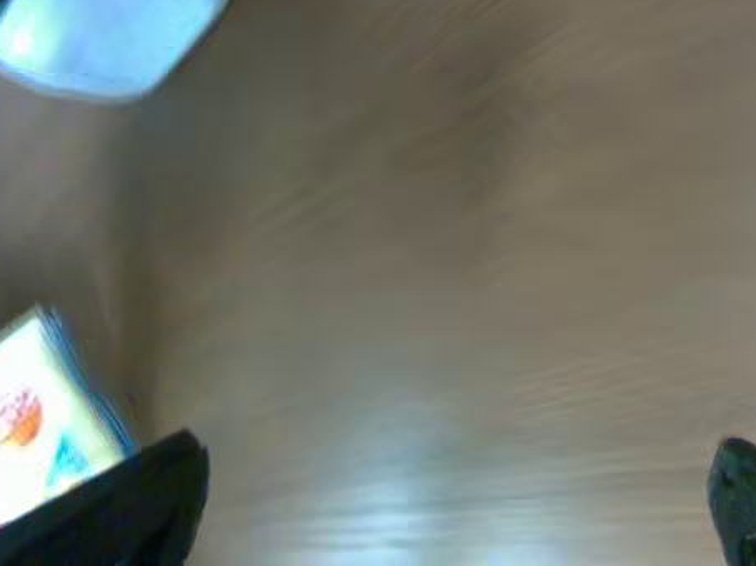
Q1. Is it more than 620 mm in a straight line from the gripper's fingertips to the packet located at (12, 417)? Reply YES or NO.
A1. NO

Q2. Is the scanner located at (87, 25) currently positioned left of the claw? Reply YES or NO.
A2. YES

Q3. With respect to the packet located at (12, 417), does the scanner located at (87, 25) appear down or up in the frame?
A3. up

